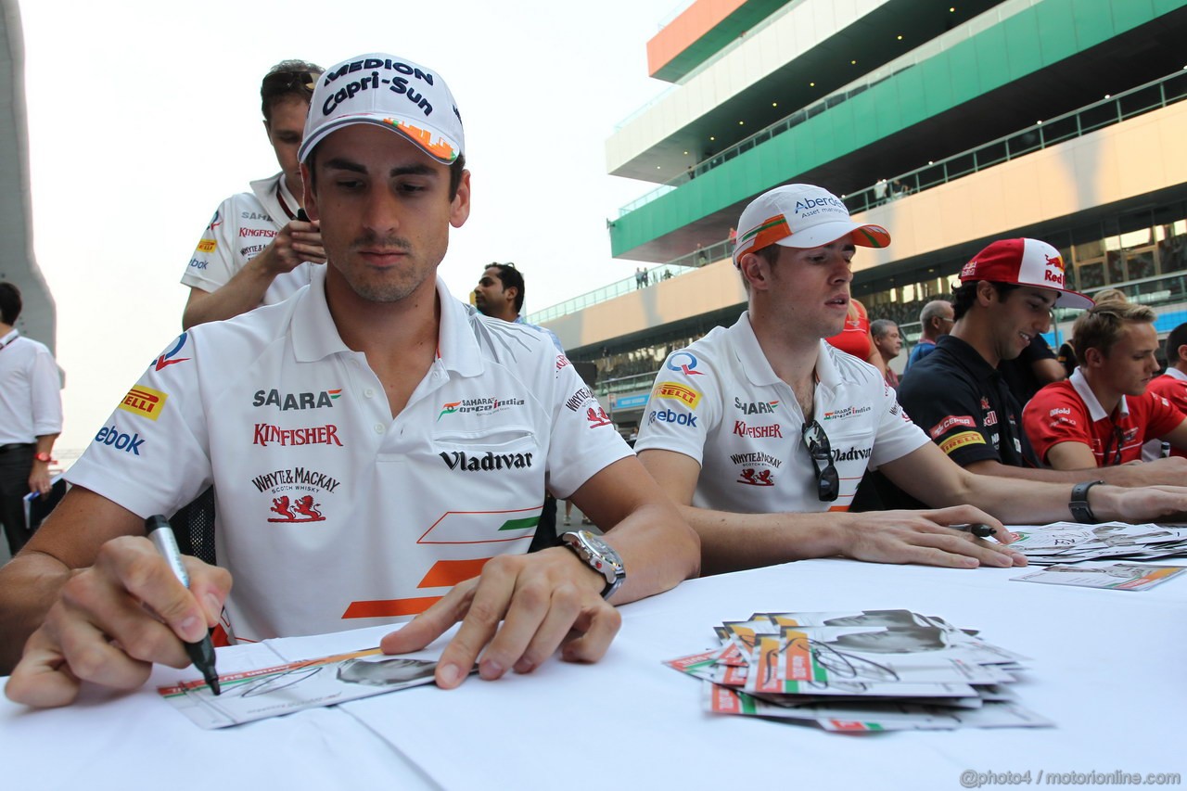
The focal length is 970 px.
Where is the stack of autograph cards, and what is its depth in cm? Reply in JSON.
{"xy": [861, 673], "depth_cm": 57.7}
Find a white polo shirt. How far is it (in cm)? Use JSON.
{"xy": [349, 457], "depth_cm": 96.4}
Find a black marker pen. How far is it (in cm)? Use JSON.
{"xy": [176, 565], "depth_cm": 61.4}
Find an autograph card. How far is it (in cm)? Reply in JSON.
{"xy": [297, 686], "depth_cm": 60.9}
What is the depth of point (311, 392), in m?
0.980
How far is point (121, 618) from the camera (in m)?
0.598
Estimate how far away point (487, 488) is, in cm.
100.3
